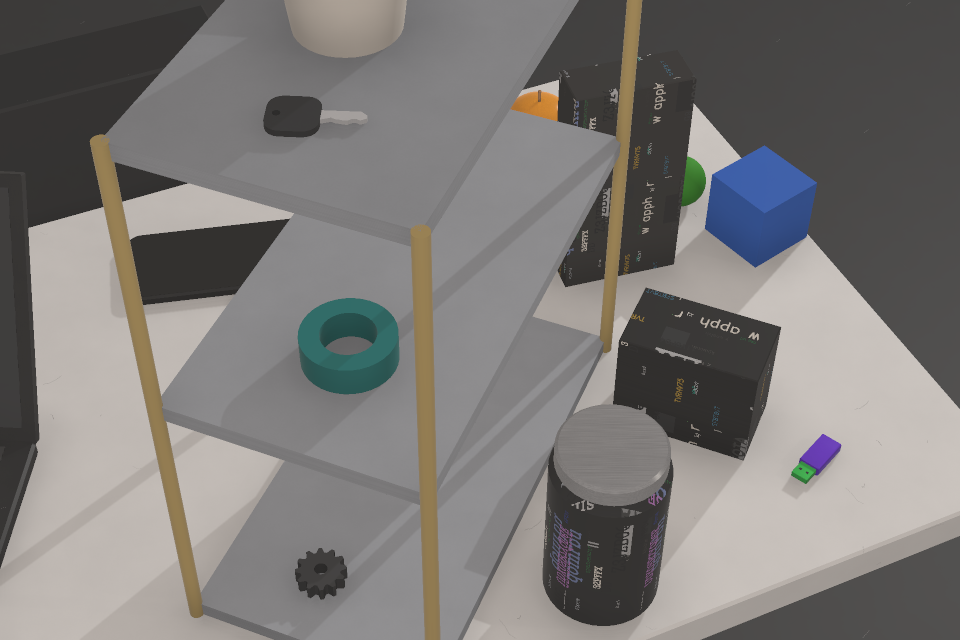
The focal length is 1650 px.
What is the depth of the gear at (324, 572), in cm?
101.5
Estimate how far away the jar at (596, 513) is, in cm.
96.8
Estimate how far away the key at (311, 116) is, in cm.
76.0
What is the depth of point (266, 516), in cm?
107.1
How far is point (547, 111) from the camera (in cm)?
129.6
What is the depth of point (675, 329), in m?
1.093
